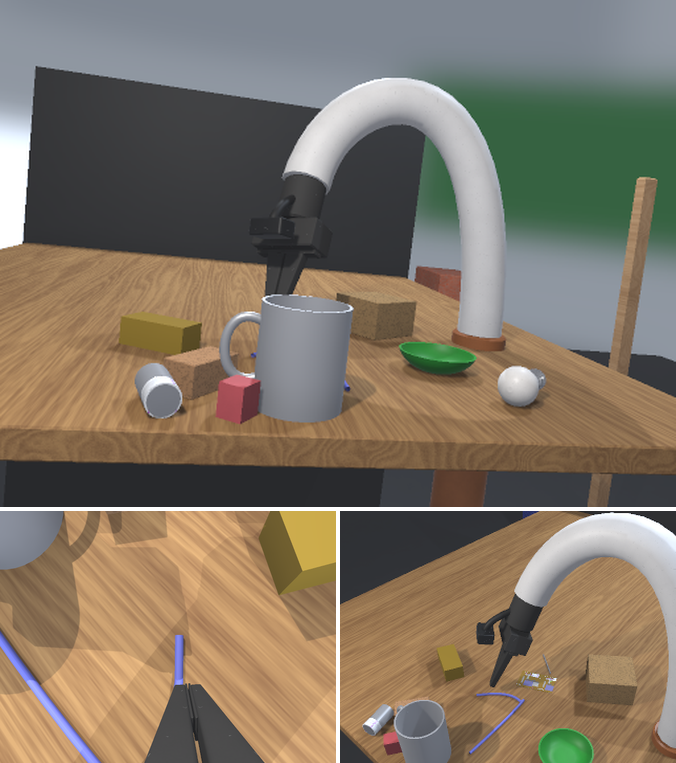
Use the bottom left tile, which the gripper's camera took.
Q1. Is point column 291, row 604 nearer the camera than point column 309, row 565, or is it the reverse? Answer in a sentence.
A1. Comparing point column 291, row 604 and point column 309, row 565, the smaller distance from the camera belongs to point column 309, row 565.

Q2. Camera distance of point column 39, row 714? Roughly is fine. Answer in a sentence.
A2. As far as I can tell, point column 39, row 714 is 6 in from the camera.

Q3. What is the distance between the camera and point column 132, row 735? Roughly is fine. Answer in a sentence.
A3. The depth of point column 132, row 735 is 6 in.

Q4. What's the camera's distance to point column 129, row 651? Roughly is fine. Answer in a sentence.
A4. Point column 129, row 651 sits 6 in from the camera.

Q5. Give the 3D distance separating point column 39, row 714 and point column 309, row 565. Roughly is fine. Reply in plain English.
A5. Straight-line distance, point column 39, row 714 to point column 309, row 565: 8 in.

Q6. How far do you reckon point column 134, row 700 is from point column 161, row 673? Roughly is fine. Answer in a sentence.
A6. The distance of point column 134, row 700 from point column 161, row 673 is about 1 in.

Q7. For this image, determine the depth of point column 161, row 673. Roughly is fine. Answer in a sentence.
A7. The camera sees point column 161, row 673 at a depth of 6 in.

